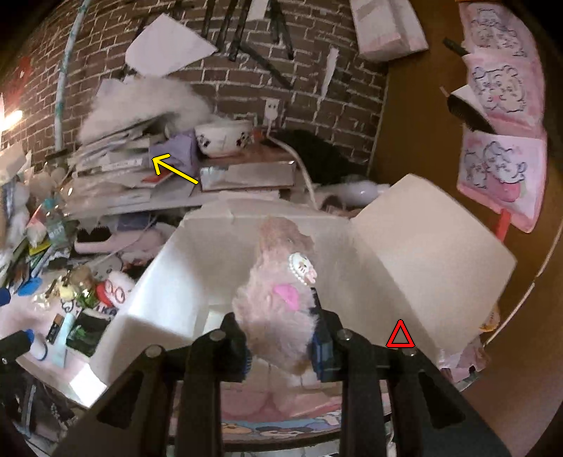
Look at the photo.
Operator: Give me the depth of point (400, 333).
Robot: The range from the camera to point (400, 333) is 11.2 cm.
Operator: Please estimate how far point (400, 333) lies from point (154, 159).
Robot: The real-world distance between point (400, 333) and point (154, 159) is approximately 42.6 cm.
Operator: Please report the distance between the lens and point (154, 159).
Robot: Point (154, 159) lies at roughly 32.6 cm from the camera.
